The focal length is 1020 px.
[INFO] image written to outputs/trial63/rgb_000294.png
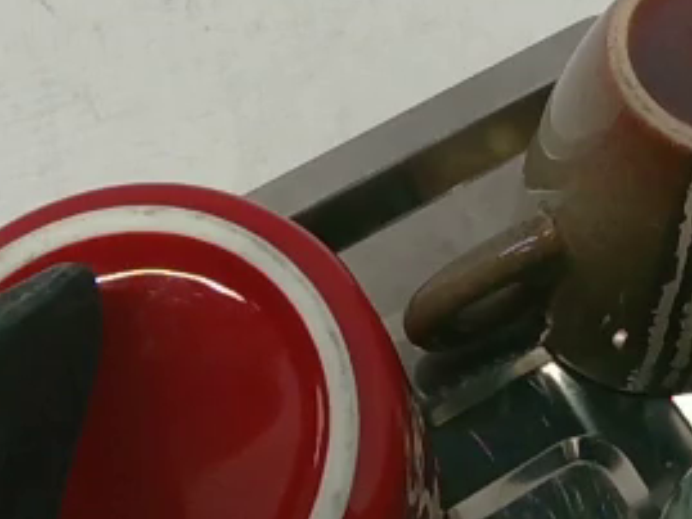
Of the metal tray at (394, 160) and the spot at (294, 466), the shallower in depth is the spot at (294, 466).
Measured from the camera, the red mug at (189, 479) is 13.8 cm away.
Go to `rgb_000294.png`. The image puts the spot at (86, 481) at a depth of 14.0 cm.
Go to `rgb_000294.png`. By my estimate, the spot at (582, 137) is 17.1 cm from the camera.
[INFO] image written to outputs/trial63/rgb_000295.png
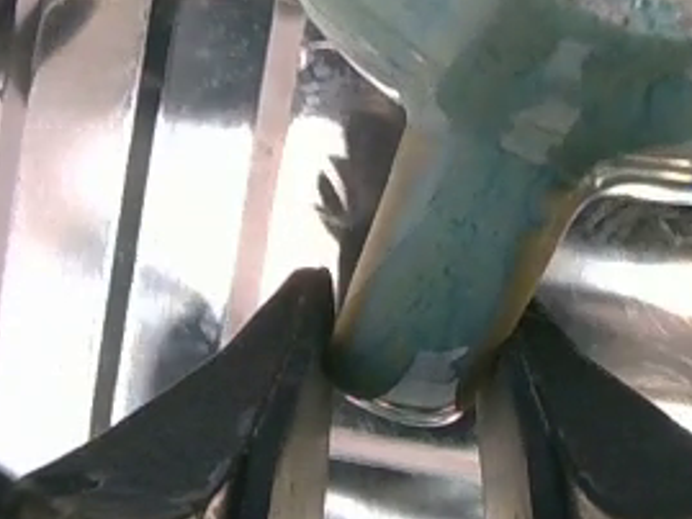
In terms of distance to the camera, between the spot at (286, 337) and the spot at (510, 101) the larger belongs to the spot at (286, 337).
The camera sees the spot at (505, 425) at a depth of 9.9 cm.
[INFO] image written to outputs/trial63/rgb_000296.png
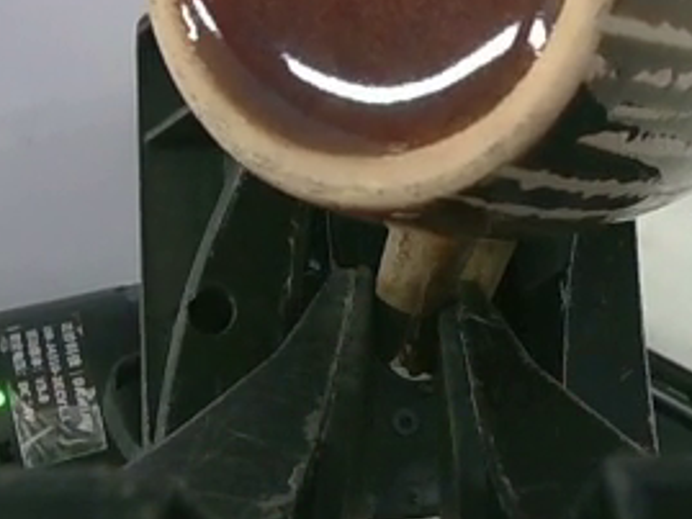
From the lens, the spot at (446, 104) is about 9.6 cm away.
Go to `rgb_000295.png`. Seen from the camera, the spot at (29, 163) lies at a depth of 17.5 cm.
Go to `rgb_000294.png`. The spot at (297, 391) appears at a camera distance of 14.0 cm.
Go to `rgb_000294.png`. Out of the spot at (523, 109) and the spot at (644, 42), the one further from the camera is the spot at (523, 109).
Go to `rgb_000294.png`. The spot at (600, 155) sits 16.7 cm from the camera.
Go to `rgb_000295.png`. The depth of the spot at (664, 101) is 8.3 cm.
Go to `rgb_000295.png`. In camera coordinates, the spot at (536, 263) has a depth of 10.9 cm.
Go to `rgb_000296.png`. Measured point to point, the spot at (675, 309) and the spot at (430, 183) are 39.3 cm apart.
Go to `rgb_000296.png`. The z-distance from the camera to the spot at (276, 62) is 10.5 cm.
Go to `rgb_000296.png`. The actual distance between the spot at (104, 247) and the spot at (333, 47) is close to 66.0 cm.
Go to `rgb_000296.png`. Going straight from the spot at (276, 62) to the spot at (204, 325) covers 8.5 cm.
